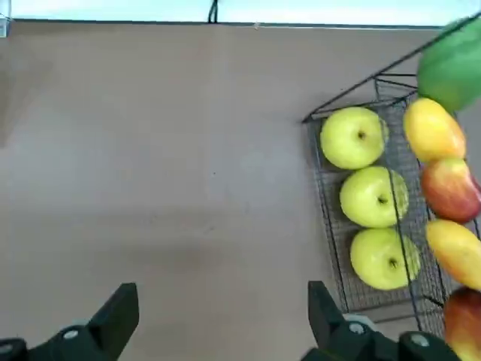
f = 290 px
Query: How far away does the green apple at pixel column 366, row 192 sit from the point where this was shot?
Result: 0.491 m or so.
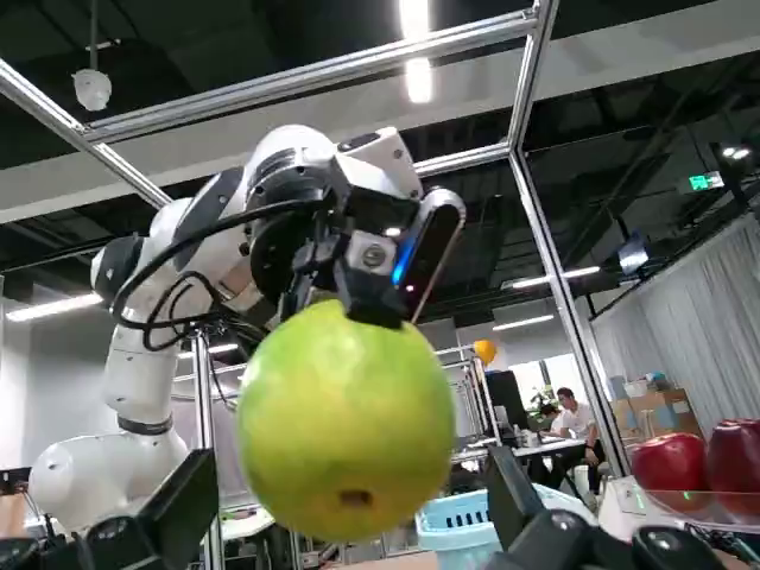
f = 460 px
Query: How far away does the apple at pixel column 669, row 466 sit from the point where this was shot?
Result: 0.460 m or so.
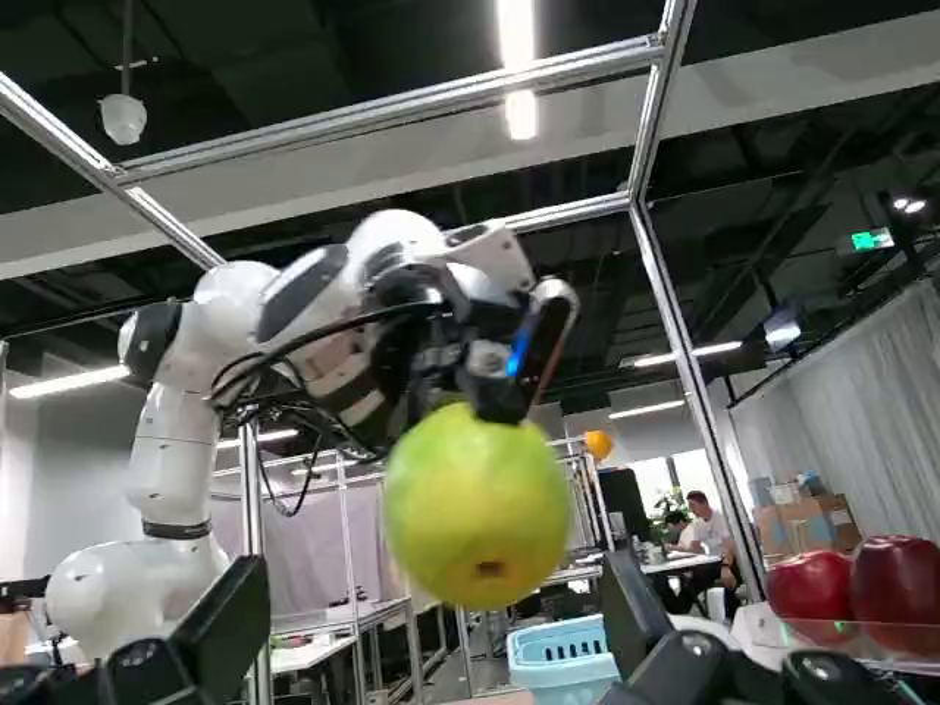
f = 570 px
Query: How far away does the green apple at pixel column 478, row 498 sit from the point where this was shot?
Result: 0.225 m or so.
